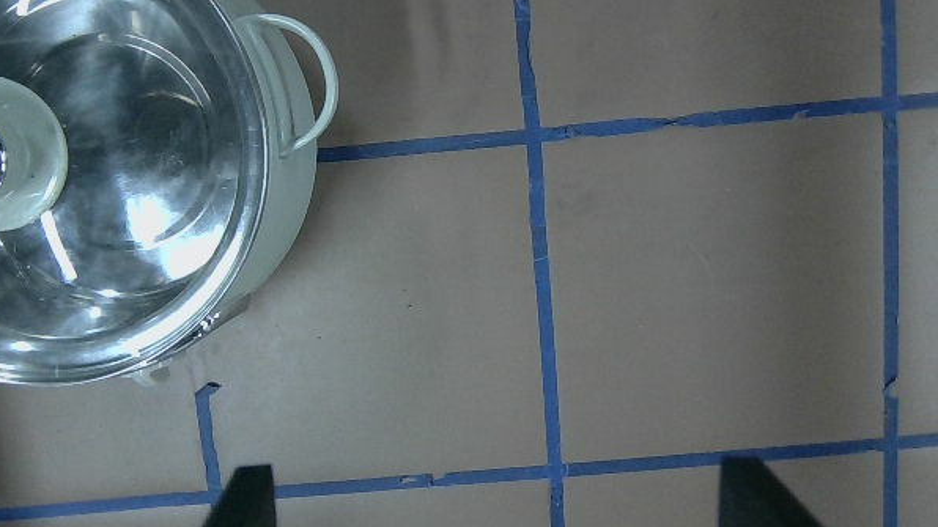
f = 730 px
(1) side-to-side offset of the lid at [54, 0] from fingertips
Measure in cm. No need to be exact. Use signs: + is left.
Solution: 24
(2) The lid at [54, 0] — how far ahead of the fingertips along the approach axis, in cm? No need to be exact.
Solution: 29
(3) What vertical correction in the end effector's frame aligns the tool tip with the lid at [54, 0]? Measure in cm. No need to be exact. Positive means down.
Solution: -15
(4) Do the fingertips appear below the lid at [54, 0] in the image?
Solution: yes
